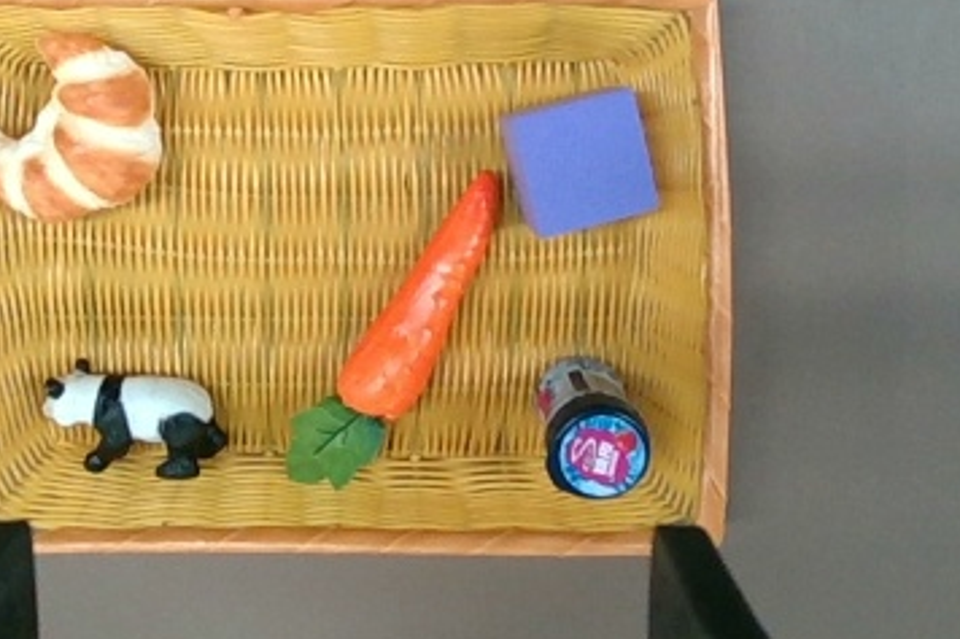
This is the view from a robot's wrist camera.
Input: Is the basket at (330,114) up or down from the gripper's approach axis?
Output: Up
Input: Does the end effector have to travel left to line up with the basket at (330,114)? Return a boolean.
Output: True
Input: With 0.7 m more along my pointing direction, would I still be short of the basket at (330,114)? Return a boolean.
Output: False
